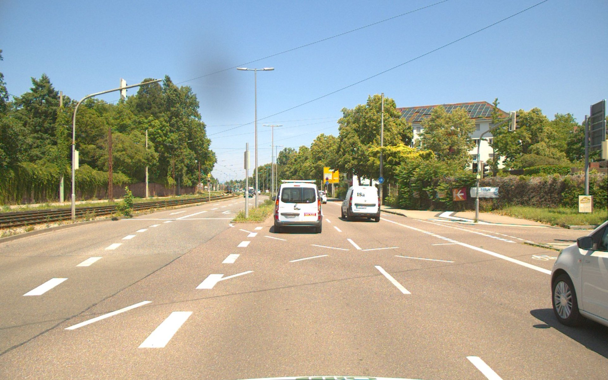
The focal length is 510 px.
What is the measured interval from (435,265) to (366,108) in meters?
70.5

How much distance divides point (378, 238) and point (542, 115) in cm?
7276

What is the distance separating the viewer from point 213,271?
378 inches

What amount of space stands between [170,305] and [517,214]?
1086 inches

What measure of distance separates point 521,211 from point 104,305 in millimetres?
28171

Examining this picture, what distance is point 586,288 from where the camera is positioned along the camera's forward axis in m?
5.60

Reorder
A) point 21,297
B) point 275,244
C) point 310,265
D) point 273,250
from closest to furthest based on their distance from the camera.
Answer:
1. point 21,297
2. point 310,265
3. point 273,250
4. point 275,244

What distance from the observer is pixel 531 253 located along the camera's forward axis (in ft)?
43.1

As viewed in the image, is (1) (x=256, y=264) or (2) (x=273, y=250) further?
(2) (x=273, y=250)

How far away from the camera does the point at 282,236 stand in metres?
17.0

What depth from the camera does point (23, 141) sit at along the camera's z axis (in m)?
41.0

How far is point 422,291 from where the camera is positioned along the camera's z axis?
25.3 ft

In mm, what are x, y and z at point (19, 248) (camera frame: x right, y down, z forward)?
(-7611, 1543, 13429)

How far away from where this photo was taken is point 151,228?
2059 cm

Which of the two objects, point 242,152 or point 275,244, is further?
point 242,152

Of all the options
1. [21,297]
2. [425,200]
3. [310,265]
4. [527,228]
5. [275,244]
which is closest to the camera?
[21,297]

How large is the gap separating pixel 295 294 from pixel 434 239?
33.2ft

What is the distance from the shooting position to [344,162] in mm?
78266

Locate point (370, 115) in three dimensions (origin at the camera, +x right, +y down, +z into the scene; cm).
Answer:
(923, -1031, 7714)

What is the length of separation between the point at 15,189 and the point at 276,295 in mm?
41419

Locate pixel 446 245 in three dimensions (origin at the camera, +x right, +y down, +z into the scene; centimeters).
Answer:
(394, 160, 1461)

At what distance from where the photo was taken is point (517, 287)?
828cm

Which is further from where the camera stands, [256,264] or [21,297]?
[256,264]
